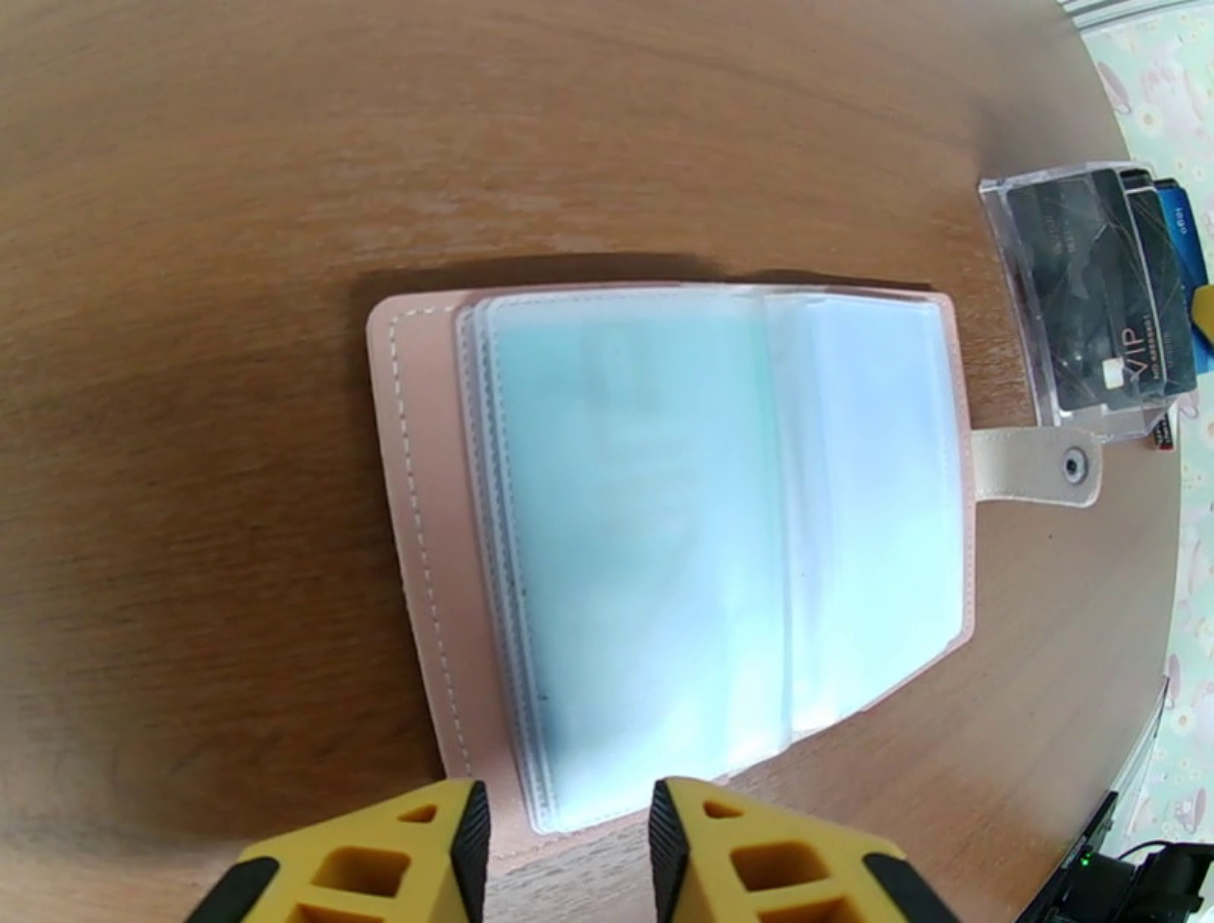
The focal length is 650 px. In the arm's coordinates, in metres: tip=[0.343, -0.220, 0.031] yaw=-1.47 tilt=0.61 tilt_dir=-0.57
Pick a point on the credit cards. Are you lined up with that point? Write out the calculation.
Credit cards: at (1100, 304)
Going straight down, the gripper lands at: (557, 753)
Gap right in the image ≈ 0.193 m
Gap up in the image ≈ 0.109 m
Image right, in the arm's axes = (cos(yaw), sin(yaw)) = (cos(-1.47), sin(-1.47)) = (0.101, -0.995)
Image up, in the arm's axes = (-sin(yaw), cos(yaw)) = (0.995, 0.101)
Move = gap right * image right + gap up * image up = 0.193 * (0.101, -0.995) + 0.109 * (0.995, 0.101) = (0.128, -0.181) m
Target = tip + move = (0.343, -0.220) + (0.128, -0.181) = (0.471, -0.401) m
Length of the move = sqrt(0.128^2 + (-0.181)^2) = 0.222 m
Lined up (within 0.02 m)? 0.222 >= 0.02, so no
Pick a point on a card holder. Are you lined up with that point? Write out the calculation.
Card holder: at (682, 548)
Going straight down, the gripper lands at: (557, 753)
Gap right in the image ≈ 0.024 m
Gap up in the image ≈ 0.036 m
Image right, in the arm's axes = (cos(yaw), sin(yaw)) = (cos(-1.47), sin(-1.47)) = (0.101, -0.995)
Image up, in the arm's axes = (-sin(yaw), cos(yaw)) = (0.995, 0.101)
Move = gap right * image right + gap up * image up = 0.024 * (0.101, -0.995) + 0.036 * (0.995, 0.101) = (0.038, -0.020) m
Target = tip + move = (0.343, -0.220) + (0.038, -0.020) = (0.381, -0.240) m
Length of the move = sqrt(0.038^2 + (-0.020)^2) = 0.043 m
Lined up (within 0.02 m)? 0.043 >= 0.02, so no
